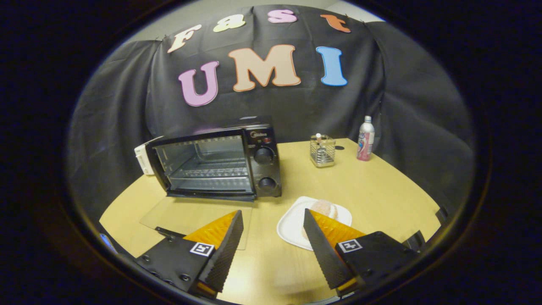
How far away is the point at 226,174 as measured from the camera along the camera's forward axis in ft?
1.164

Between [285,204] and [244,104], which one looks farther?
[244,104]

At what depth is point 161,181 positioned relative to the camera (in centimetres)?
28.6

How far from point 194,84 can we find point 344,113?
0.893m

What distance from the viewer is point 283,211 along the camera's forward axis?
0.279 meters

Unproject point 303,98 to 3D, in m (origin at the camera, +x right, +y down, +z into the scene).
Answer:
(0.151, -0.352, 0.650)

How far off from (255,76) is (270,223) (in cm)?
72.2

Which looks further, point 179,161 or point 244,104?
point 244,104

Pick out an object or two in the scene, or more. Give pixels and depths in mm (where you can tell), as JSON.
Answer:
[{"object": "table", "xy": [381, 191], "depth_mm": 280}, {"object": "white plate", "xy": [291, 225], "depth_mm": 235}, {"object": "black toaster oven", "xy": [220, 160], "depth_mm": 472}, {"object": "small clear glass holder", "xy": [322, 151]}]

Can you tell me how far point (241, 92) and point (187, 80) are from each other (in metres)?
0.390

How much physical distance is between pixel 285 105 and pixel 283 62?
11.02 inches

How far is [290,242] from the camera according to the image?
192mm

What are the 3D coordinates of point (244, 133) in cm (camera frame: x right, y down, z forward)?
(-5.2, -5.0, 23.6)

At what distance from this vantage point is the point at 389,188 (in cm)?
28.0

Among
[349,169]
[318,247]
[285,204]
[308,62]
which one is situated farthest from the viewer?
[308,62]

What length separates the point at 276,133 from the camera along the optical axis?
2.412 feet

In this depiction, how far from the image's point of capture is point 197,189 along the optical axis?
1.096 feet

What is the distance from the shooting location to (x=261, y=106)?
0.674 m
